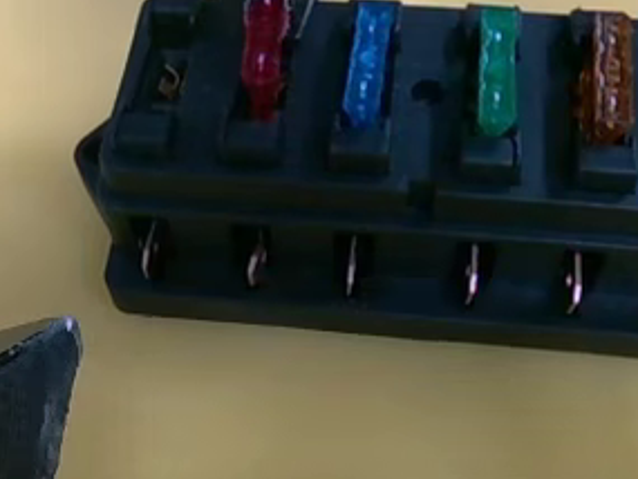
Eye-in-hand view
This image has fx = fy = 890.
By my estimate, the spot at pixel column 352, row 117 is 0.122 meters from the camera.
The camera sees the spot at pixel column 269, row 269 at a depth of 0.137 meters.
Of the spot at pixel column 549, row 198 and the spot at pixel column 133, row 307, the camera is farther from the spot at pixel column 133, row 307.
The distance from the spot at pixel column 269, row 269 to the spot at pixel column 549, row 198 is 0.043 meters.
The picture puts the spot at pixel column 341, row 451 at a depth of 0.132 meters.
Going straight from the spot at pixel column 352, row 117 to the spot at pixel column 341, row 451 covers 0.050 meters.
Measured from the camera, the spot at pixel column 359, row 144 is 0.120 meters away.
